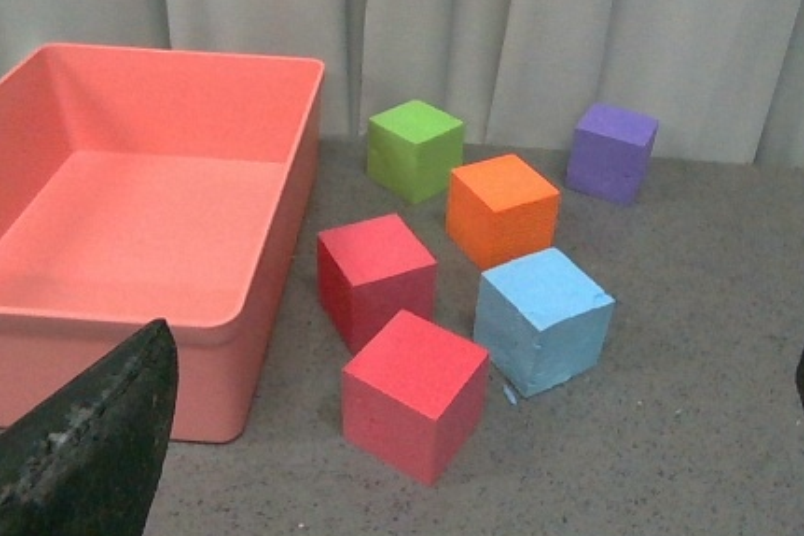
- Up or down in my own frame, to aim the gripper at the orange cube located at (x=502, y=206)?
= down
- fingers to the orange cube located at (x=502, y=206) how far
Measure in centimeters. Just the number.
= 43.6
